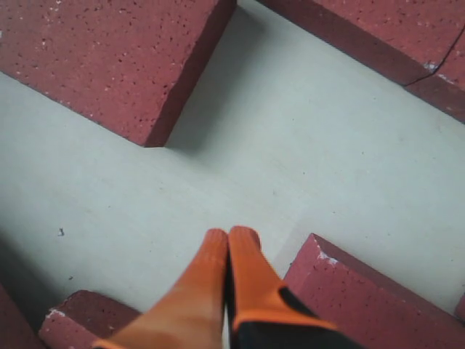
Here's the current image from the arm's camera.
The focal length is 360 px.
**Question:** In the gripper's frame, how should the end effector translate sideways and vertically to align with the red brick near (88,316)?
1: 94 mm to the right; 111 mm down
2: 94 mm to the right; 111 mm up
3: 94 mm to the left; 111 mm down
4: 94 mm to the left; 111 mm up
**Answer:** 3: 94 mm to the left; 111 mm down

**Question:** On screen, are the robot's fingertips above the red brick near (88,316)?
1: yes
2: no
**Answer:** 1: yes

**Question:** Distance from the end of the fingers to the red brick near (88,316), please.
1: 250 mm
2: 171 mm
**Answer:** 2: 171 mm

